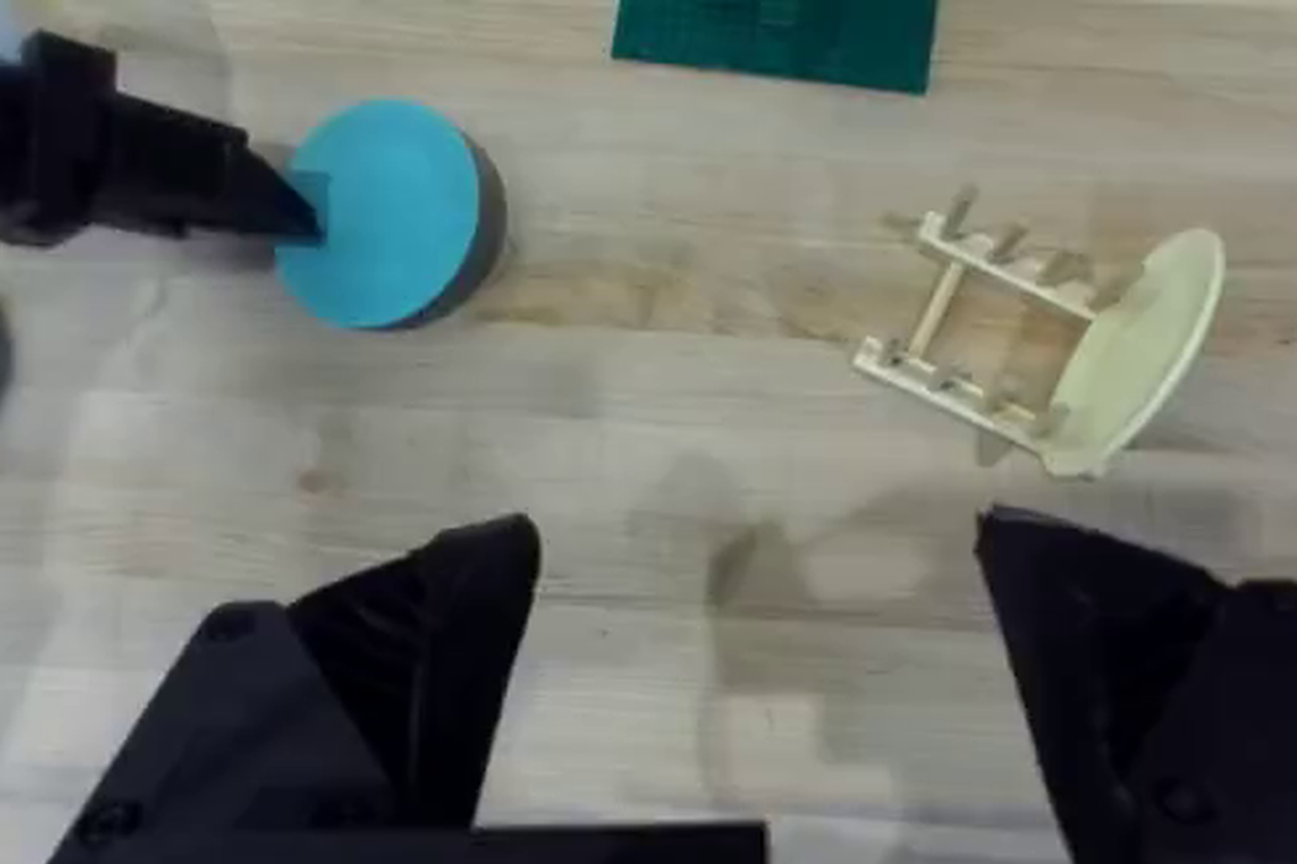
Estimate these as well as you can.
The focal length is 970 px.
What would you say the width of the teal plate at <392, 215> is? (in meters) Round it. 0.08 meters
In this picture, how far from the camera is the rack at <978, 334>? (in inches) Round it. 18 inches
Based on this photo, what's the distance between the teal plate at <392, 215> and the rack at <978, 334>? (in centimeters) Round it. 29 centimeters
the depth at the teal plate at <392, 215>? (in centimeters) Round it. 47 centimeters
